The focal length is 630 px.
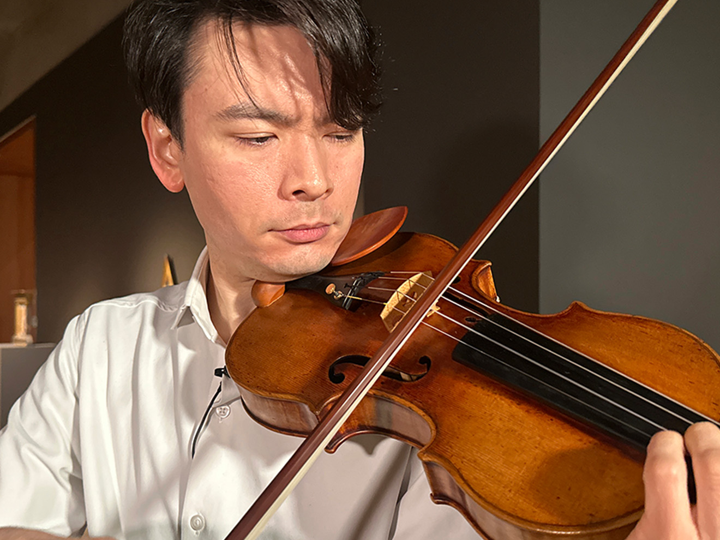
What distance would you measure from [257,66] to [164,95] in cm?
17

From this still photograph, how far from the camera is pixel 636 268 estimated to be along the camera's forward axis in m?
1.26

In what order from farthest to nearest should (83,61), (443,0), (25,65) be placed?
(25,65) → (83,61) → (443,0)

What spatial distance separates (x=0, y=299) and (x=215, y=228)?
21.6 ft

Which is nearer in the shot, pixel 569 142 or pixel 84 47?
pixel 569 142

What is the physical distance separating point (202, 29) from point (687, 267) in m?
1.02

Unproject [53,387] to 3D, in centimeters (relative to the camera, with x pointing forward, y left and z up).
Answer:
(102, 51, -19)

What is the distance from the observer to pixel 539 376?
0.56 metres

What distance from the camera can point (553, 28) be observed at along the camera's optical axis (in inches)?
48.8

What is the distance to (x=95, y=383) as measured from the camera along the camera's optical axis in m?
1.02

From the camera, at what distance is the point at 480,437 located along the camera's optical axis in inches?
21.5

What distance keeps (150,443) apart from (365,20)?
0.73 meters

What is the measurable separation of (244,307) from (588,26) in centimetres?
88

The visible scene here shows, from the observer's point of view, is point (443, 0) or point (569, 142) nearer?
point (569, 142)

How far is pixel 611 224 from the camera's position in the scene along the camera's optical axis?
125cm

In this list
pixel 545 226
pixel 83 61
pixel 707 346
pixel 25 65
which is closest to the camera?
pixel 707 346

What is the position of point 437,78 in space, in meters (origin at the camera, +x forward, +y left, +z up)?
(1.50, -0.18, 0.45)

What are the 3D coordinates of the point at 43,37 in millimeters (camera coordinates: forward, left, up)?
(4715, 2398, 1755)

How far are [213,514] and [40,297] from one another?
4.43 m

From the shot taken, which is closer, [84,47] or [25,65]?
[84,47]

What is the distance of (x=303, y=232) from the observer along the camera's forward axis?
0.82 m

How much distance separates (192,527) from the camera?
0.86 m

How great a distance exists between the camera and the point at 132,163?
3391 millimetres
